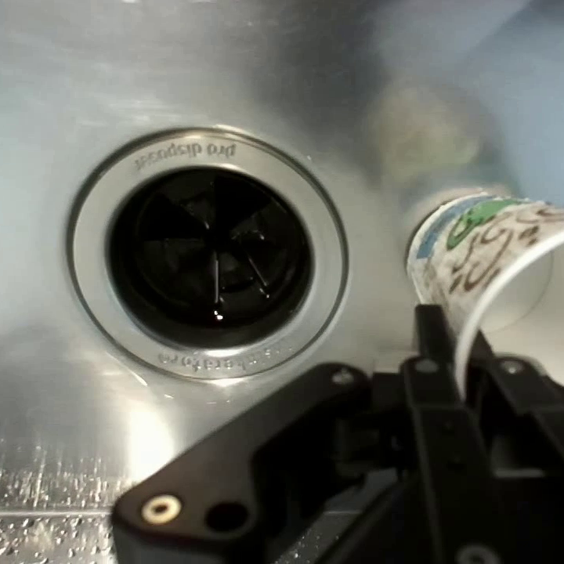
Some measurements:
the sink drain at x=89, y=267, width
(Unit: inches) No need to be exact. Approximately 5 inches.
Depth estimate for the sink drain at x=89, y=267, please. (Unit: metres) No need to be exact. Estimated at 0.24 metres.
